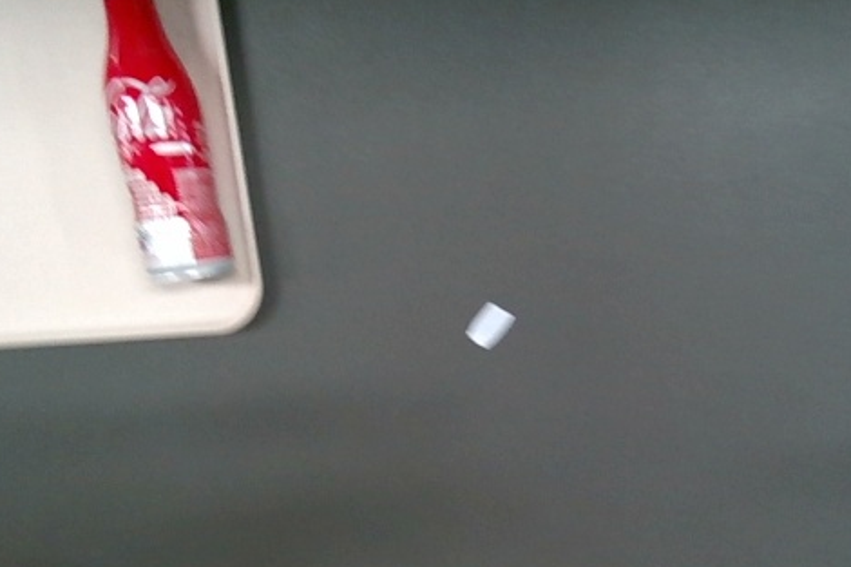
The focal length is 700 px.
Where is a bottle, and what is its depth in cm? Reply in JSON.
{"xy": [162, 136], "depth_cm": 41.6}
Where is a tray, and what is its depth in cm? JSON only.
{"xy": [20, 227], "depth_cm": 46.9}
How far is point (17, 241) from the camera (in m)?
0.471
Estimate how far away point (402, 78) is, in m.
0.446
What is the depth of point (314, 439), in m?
0.506
